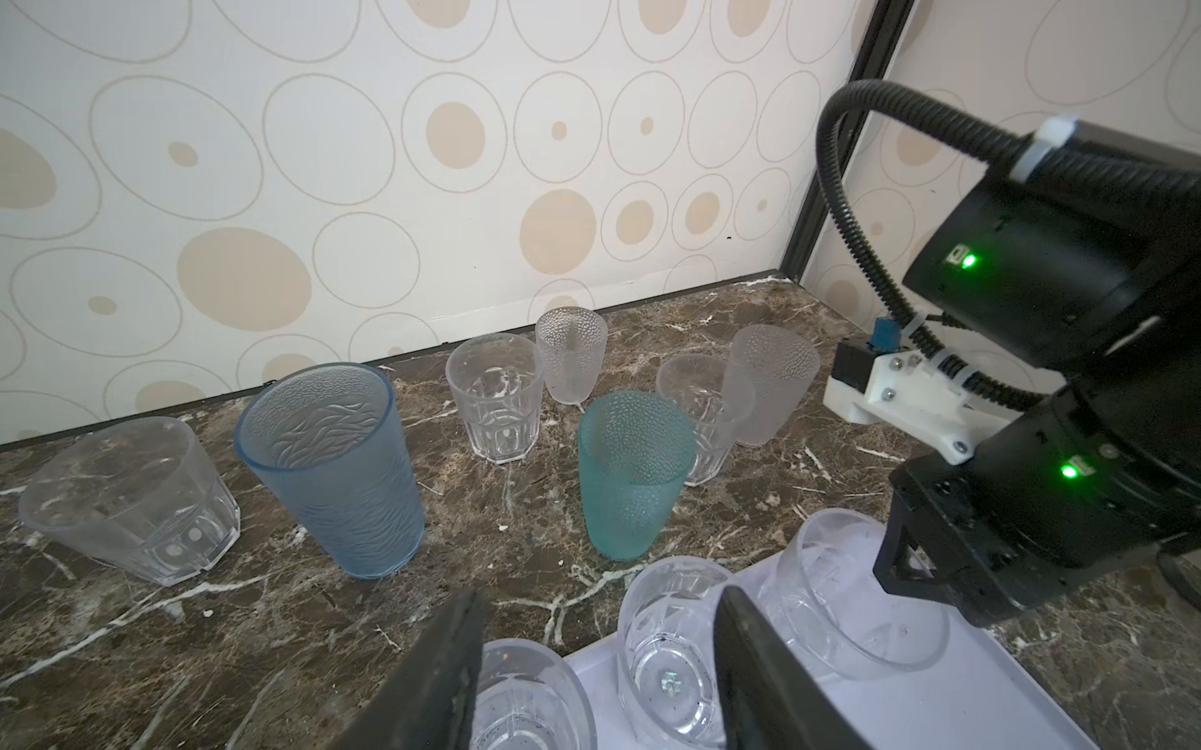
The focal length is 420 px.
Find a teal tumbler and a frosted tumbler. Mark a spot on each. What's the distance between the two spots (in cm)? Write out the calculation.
Teal tumbler: pixel (635, 433), depth ≈ 28.8 cm
Frosted tumbler: pixel (319, 439), depth ≈ 28.9 cm
Difference across the image ≈ 21.7 cm
Depth difference = 28.9 − 28.8 = 0.1 cm
Straight-line distance = √(difference across the image² + depth difference²) = √(21.7² + 0.1²) = 21.7 cm
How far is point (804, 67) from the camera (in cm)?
54.7
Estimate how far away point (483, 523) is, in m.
0.358
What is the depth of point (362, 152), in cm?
40.5
